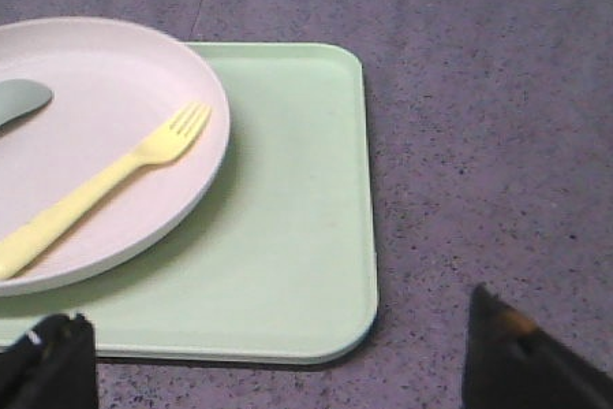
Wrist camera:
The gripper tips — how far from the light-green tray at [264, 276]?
221 mm
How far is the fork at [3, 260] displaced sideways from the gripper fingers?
134 mm left
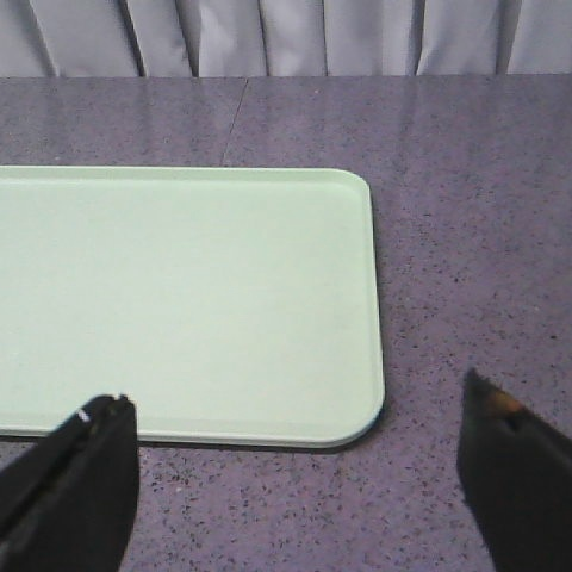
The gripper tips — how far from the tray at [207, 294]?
278 mm
